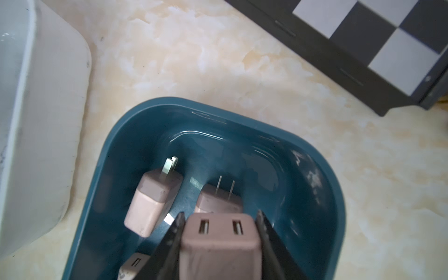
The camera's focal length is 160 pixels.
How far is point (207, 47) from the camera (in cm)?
17.7
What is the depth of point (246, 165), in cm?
16.1
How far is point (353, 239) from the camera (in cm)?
15.2
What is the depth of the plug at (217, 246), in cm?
6.5
